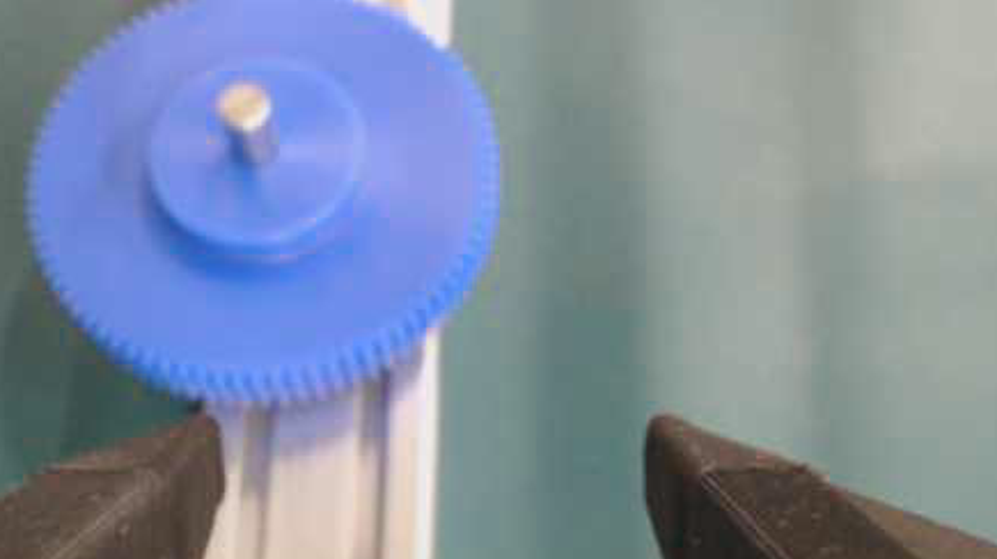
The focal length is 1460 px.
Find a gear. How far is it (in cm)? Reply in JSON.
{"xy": [253, 269], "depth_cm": 35.8}
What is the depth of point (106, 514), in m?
0.129
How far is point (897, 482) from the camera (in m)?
0.381
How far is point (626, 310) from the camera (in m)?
0.411
